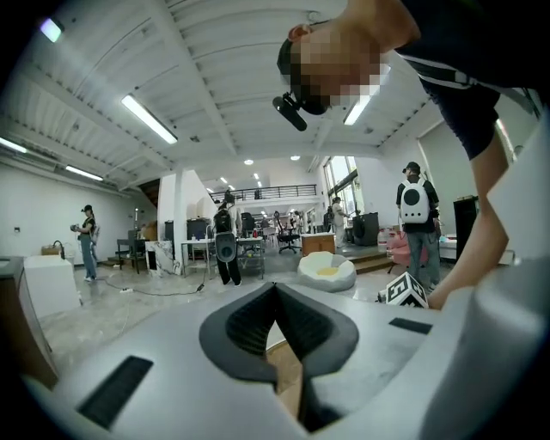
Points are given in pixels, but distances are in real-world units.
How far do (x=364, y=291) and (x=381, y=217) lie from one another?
2950 millimetres

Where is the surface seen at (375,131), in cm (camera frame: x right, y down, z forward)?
(237.4, -203.7, 222.1)

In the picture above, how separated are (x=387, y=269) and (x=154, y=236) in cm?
563.7

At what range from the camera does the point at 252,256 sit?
99.73 inches

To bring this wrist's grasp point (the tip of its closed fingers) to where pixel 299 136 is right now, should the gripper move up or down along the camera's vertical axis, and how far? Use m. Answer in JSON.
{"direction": "up", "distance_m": 1.913}

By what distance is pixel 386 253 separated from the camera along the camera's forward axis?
2.284 metres

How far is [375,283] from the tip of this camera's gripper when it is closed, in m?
2.246

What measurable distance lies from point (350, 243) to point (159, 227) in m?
5.851

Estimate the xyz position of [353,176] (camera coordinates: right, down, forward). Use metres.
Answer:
(3.321, -1.756, 4.731)

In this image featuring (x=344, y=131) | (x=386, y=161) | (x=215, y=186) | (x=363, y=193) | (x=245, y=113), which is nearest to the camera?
(x=245, y=113)

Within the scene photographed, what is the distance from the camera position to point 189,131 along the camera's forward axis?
201.4 centimetres

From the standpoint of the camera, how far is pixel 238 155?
2.849 meters

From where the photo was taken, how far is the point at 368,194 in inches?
147.35

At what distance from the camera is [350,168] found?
4.933 metres

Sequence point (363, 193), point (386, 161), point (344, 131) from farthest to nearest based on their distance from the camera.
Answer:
point (363, 193), point (386, 161), point (344, 131)

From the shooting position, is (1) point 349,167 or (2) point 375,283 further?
(1) point 349,167

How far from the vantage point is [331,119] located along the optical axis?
1.835 metres

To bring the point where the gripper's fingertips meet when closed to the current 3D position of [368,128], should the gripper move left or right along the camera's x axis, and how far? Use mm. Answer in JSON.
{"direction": "right", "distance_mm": 1730}

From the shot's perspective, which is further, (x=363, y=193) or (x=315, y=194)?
(x=315, y=194)

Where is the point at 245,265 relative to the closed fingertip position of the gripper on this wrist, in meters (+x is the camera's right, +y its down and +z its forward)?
(-0.582, 0.896, 2.430)

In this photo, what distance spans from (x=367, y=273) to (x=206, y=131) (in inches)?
159.40

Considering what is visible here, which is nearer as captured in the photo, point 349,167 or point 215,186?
point 349,167

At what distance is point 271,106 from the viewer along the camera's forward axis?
1.775m

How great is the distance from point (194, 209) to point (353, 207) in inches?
254.63

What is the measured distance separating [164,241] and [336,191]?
262.01 inches

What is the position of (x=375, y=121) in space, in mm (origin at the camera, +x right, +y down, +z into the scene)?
(2129, -2043, 1908)

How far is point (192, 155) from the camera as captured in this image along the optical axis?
9.170 ft
